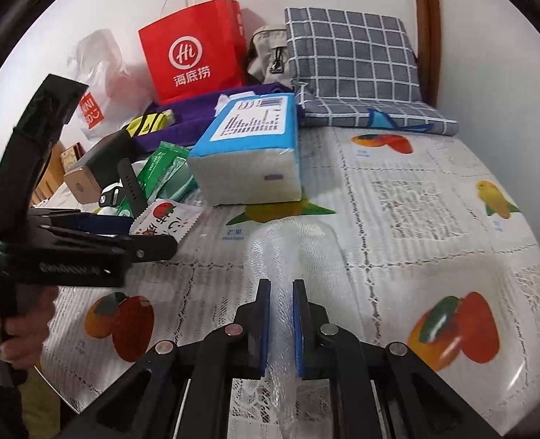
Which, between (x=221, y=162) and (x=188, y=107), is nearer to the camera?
(x=221, y=162)

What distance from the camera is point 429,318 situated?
10.3 centimetres

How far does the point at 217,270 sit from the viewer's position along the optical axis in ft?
0.512

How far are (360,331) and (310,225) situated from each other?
0.080 meters

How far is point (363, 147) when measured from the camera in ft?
0.811

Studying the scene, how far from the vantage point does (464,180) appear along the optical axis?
0.186 metres

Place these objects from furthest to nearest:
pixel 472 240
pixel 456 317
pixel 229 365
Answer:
1. pixel 472 240
2. pixel 456 317
3. pixel 229 365

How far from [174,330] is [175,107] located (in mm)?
514

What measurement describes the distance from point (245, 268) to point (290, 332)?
0.186ft

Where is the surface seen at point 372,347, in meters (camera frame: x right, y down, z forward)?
(0.038, 0.048, 0.068)

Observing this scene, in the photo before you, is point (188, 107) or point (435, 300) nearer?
point (435, 300)

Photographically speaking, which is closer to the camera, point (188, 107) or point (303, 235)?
point (303, 235)

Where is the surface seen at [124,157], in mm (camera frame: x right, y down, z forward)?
(-247, -108, 312)

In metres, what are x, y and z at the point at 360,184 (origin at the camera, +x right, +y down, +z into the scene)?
(0.085, -0.034, 0.200)

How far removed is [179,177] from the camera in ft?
0.765

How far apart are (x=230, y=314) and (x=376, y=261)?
103 mm

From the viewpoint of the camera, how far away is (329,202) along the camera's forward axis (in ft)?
0.619

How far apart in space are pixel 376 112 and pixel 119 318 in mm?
382

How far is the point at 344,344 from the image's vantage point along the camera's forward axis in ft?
0.216

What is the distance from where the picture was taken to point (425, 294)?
0.375 feet

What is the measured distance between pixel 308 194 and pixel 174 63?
483mm

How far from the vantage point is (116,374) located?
10.1 centimetres

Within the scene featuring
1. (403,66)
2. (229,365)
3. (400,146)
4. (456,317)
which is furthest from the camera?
(403,66)
